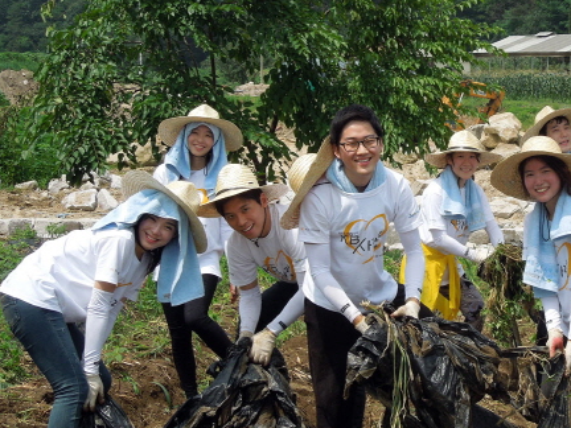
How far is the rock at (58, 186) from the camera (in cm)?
1232.0
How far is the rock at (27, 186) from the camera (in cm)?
1269.5
